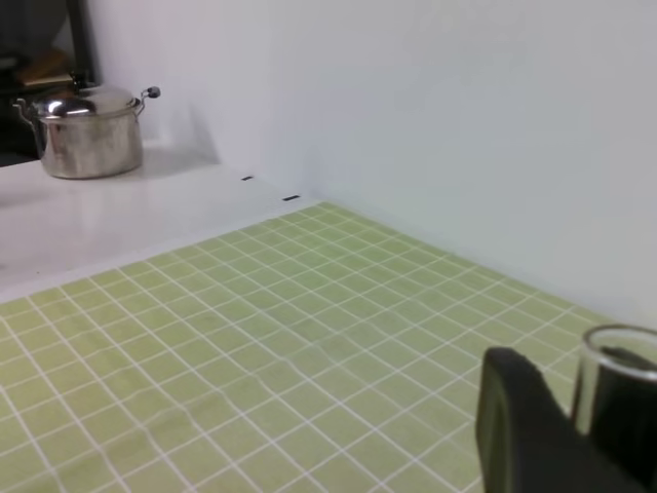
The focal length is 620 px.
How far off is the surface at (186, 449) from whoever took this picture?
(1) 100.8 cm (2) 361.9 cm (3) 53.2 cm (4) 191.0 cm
(3)
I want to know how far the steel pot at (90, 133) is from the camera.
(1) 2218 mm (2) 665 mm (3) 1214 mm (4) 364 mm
(3)
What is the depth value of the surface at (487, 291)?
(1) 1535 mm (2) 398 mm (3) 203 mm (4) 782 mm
(4)
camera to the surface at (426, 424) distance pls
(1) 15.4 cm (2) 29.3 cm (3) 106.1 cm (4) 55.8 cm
(4)
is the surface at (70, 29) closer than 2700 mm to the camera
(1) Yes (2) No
(1)
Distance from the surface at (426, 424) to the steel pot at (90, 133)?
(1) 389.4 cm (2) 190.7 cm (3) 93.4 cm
(3)
